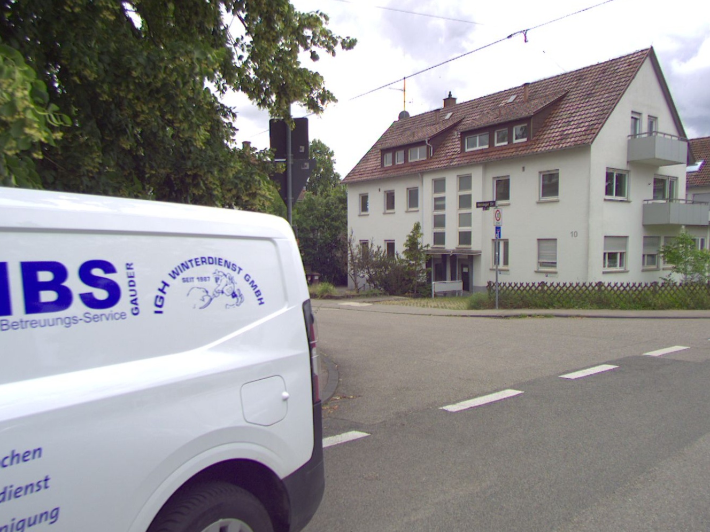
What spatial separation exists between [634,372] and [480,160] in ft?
66.2

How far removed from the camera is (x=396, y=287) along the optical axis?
2664cm

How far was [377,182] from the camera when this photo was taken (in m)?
34.3

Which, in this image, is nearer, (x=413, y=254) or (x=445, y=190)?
(x=413, y=254)

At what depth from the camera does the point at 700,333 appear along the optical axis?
40.7 ft

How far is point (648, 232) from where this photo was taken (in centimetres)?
2639

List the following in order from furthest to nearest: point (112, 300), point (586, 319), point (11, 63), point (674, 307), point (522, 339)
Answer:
point (674, 307) → point (586, 319) → point (522, 339) → point (11, 63) → point (112, 300)

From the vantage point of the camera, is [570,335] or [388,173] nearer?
[570,335]

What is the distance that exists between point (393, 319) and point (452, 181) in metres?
14.6

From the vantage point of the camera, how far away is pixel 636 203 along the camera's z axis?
84.1 feet

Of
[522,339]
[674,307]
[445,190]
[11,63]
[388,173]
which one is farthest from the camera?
[388,173]

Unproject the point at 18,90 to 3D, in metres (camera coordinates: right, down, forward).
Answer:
(-1.51, -0.76, 2.27)

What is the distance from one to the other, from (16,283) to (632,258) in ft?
90.9

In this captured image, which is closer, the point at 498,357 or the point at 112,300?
the point at 112,300

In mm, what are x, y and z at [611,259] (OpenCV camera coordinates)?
(11322, -248, 24771)

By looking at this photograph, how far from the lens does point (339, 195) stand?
42039mm

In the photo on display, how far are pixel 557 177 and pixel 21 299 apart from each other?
1105 inches

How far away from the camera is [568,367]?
8691mm

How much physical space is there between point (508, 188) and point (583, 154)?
4762mm

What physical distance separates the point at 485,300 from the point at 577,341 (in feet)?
26.8

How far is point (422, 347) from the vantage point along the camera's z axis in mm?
10897

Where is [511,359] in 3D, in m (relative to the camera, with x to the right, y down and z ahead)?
(2.68, 1.56, 9.44)

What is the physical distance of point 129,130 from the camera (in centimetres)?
492
